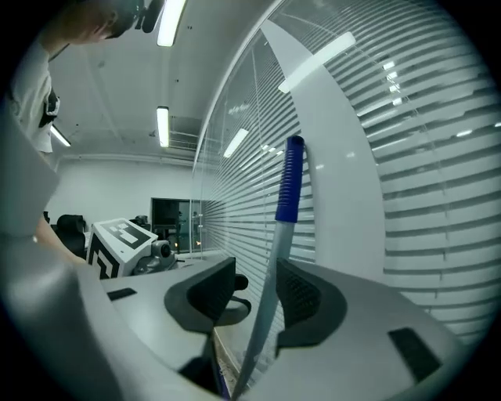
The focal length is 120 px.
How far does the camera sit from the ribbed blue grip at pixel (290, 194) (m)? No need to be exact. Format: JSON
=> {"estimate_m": 0.14}
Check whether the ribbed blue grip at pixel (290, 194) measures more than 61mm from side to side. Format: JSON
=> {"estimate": false}
